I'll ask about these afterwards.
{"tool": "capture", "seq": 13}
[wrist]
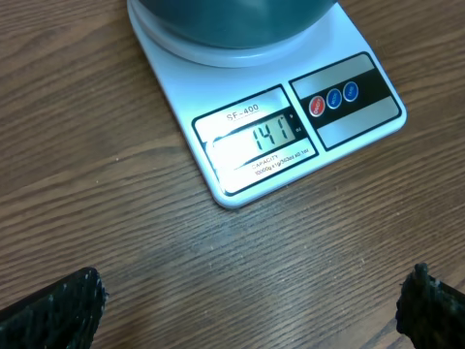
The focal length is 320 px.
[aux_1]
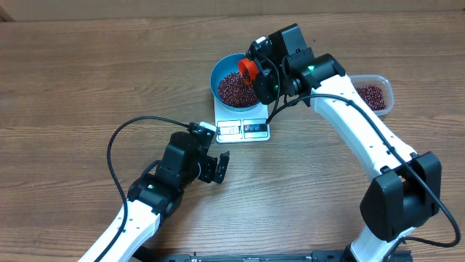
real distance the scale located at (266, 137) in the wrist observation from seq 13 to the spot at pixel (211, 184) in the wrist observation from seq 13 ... 0.048 m.
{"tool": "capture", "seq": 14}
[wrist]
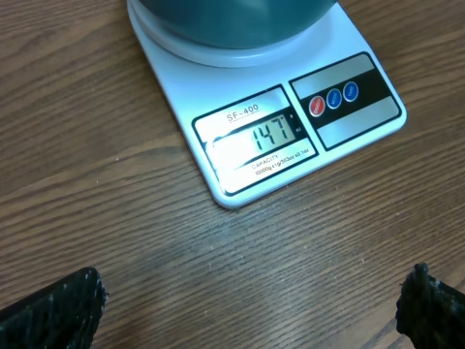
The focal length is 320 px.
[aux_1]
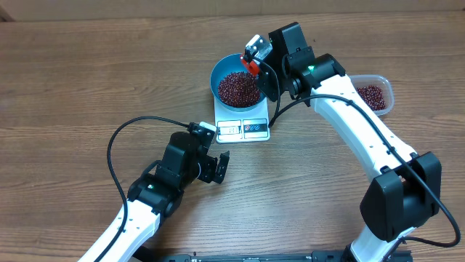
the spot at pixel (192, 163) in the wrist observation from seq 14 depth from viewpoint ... 0.219 m.
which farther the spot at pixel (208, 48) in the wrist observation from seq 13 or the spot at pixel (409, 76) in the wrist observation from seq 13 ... The spot at pixel (409, 76) in the wrist observation from seq 13.
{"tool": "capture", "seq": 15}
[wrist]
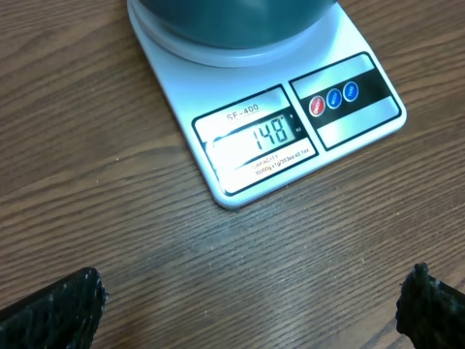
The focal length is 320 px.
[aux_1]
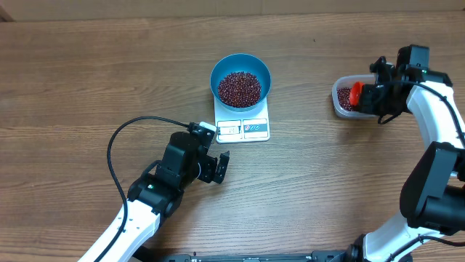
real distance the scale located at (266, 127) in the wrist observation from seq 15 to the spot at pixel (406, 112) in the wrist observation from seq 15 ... 0.104 m.
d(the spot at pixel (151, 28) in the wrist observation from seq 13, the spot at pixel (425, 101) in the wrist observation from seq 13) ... 0.213 m.
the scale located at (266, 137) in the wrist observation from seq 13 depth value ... 0.206 m.
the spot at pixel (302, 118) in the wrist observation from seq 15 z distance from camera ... 0.211 m.
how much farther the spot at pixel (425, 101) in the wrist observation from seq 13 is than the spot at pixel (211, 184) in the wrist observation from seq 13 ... 0.041 m.
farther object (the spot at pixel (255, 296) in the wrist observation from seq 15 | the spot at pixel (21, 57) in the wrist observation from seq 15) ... The spot at pixel (21, 57) in the wrist observation from seq 15.
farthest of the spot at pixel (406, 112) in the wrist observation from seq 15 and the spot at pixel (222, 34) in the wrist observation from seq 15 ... The spot at pixel (406, 112) in the wrist observation from seq 15.
